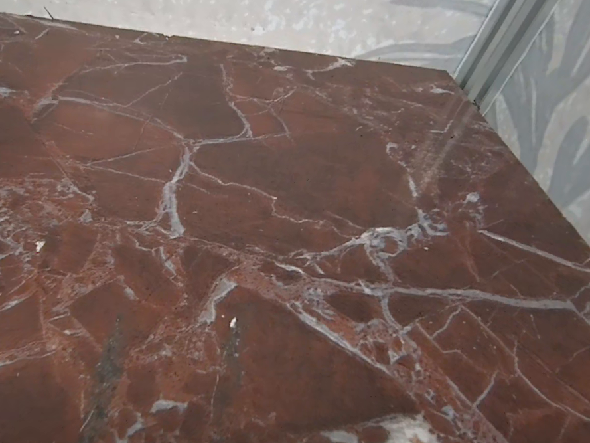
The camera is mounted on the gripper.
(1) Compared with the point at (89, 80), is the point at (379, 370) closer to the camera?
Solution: Yes
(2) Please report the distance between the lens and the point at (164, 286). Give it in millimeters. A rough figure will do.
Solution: 211 mm
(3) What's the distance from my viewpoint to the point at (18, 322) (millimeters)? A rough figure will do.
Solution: 173 mm
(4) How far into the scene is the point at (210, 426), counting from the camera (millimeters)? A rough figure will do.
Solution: 175 mm
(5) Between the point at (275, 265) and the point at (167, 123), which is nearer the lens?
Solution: The point at (275, 265)
